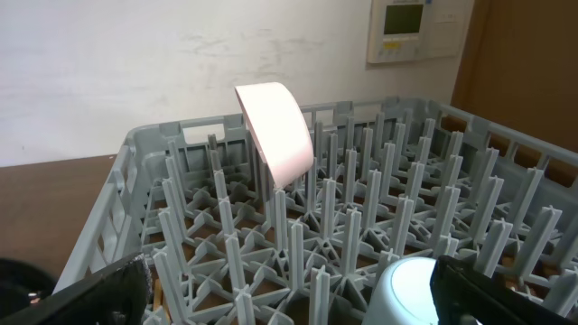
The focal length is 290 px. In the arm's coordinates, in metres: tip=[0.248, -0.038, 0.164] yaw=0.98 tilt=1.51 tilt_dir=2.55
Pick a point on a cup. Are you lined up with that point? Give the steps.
Cup: at (411, 289)
Where the gripper would land if lowered straight down: below the image
Offset right in the image ≈ 0.070 m
Offset up in the image ≈ 0.048 m
Image right, in the arm's axes = (cos(yaw), sin(yaw)) = (cos(0.98), sin(0.98)) = (0.557, 0.830)
Image up, in the arm's axes = (-sin(yaw), cos(yaw)) = (-0.830, 0.557)
Move = offset right × image right + offset up × image up = 0.070 × (0.557, 0.830) + 0.048 × (-0.830, 0.557) = (-0.001, 0.085) m
New position = tip + move = (0.248, -0.038) + (-0.001, 0.085) = (0.247, 0.047) m
Distance to move = √((-0.001)² + 0.085²) = 0.085 m
Lined up (within 0.02 m)? 0.085 ≥ 0.02, so no
